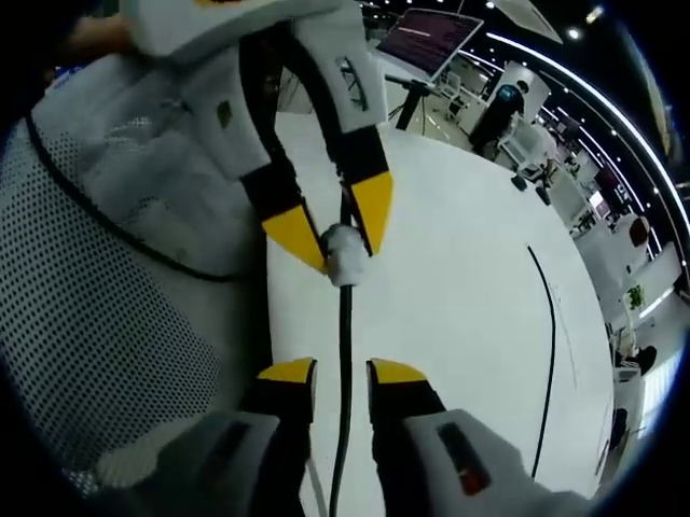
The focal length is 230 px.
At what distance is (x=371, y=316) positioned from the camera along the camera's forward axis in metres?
0.229

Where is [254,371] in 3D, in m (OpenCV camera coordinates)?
(-0.081, 0.097, 0.174)

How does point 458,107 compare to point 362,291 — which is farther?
point 458,107

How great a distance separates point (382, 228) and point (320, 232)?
0.160 m

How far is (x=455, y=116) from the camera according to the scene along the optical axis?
3.559 m

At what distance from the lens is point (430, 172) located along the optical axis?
1.385ft

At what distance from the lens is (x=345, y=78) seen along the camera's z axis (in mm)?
71

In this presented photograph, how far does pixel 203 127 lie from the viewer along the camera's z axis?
66 mm

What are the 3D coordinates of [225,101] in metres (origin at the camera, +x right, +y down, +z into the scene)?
(-0.047, -0.062, 0.063)

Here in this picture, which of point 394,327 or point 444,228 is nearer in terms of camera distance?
point 394,327

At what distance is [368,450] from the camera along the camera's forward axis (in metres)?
0.154

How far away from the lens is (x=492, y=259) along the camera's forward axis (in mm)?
338

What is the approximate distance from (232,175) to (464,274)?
1.021ft

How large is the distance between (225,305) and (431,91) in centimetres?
56.8

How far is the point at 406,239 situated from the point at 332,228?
0.665ft

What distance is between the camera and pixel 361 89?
0.243 ft

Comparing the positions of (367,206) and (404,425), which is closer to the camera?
(404,425)

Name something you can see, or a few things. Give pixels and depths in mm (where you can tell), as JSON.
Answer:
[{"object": "gland", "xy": [345, 254], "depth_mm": 112}, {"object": "cable", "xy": [345, 322]}]
